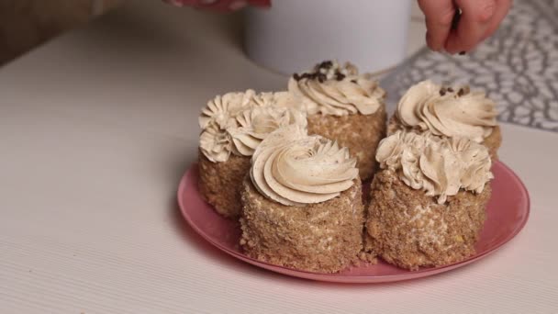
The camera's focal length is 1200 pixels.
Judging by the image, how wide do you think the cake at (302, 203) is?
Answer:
~7.3 centimetres.
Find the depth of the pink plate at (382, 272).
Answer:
~73.8 centimetres.
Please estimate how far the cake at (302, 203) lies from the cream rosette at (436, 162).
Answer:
~8.6 centimetres.
